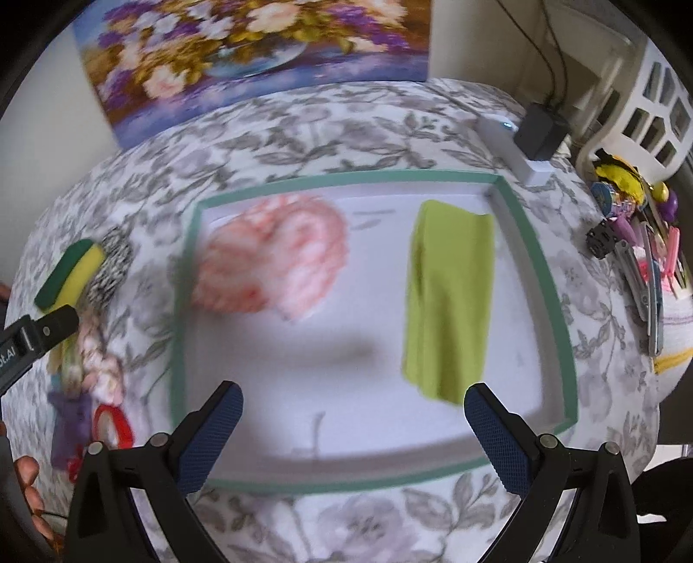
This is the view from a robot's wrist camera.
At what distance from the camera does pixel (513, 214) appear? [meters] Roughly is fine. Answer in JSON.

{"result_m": 0.20}

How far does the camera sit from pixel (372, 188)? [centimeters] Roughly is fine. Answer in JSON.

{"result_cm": 22}

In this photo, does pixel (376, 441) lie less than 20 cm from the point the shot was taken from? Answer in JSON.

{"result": true}

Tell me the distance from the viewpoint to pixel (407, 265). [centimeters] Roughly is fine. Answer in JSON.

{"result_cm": 20}

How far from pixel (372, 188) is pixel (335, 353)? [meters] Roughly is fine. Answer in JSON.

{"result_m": 0.15}

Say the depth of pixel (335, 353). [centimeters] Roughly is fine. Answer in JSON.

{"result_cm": 18}

